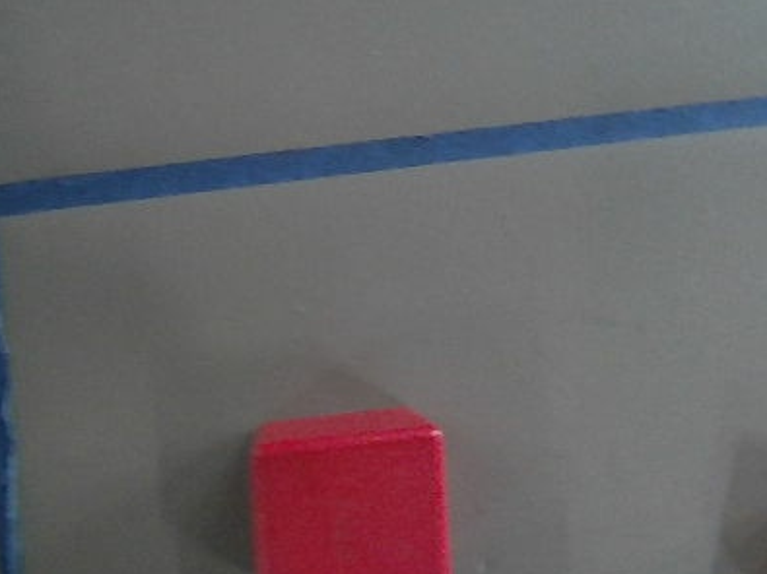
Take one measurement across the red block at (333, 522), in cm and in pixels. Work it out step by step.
Real size ≈ 5.0 cm
Edges: (253, 527), (447, 515)
Size in pixels = √((447 - 253)² + (527 - 515)²) = 194 px
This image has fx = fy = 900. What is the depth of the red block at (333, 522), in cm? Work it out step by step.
Depth = focal length × real size / size in pixels = 900 × 5.0 / 194 = 23.2 cm
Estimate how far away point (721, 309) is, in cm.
30.4
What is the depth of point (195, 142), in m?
0.276
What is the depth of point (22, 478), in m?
0.266
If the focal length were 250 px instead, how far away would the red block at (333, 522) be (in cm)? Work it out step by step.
Depth = focal length × real size / size in pixels = 250 × 5.0 / 194 = 6.4 cm
